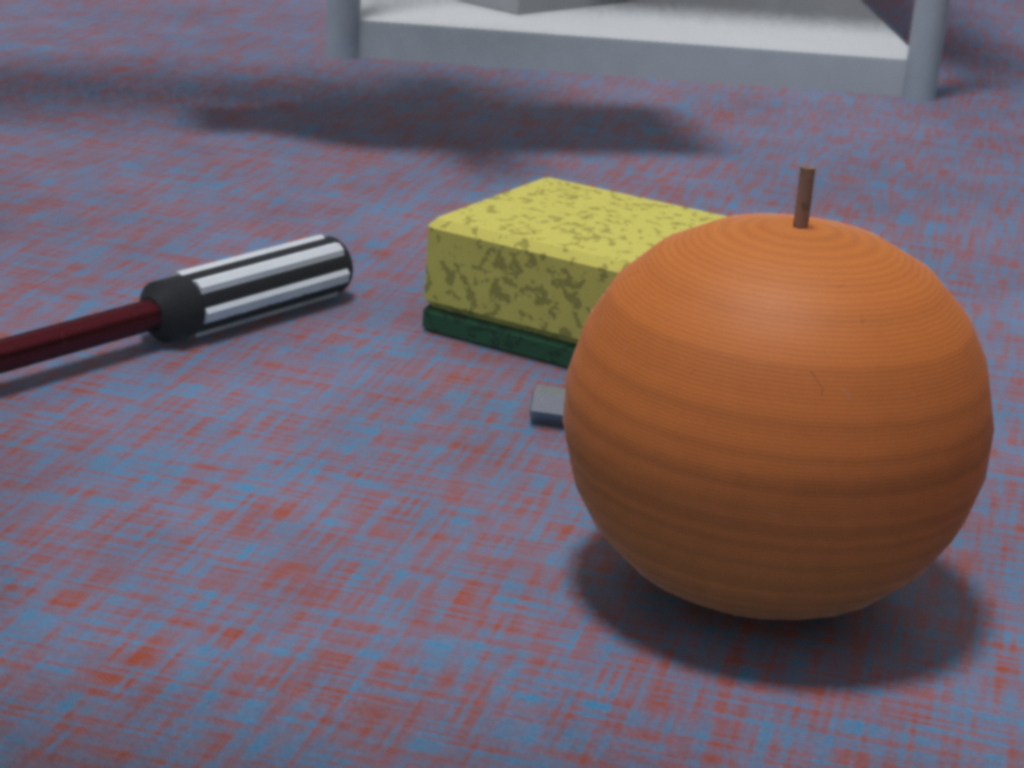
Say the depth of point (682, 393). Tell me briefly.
The z-distance from the camera to point (682, 393) is 12.2 in.
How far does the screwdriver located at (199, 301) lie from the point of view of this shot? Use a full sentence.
From the look of it, the screwdriver located at (199, 301) is 17.6 in from the camera.
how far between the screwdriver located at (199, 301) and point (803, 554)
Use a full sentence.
Going straight from the screwdriver located at (199, 301) to point (803, 554) covers 7.2 in.
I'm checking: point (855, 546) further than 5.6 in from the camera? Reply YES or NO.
YES
